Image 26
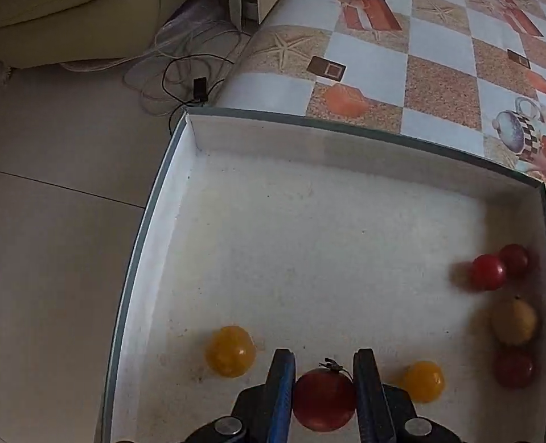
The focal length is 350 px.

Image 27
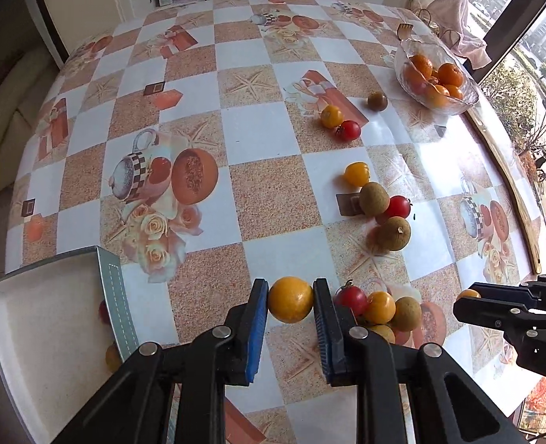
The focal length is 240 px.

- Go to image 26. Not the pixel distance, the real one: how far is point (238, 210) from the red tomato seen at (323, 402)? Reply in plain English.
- From point (238, 210) to the red tomato seen at (323, 402) it is 11.5 centimeters.
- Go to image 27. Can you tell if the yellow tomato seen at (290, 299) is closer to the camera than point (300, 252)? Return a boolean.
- true
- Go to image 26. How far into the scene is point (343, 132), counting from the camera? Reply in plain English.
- Point (343, 132) appears at a camera distance of 17.6 centimeters.
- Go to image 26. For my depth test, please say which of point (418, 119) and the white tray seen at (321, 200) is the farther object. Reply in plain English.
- Out of point (418, 119) and the white tray seen at (321, 200), the one further from the camera is point (418, 119).
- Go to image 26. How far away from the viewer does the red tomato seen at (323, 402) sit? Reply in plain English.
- The distance between the lens and the red tomato seen at (323, 402) is 10.2 centimeters.
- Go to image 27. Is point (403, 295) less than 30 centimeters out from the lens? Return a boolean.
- true
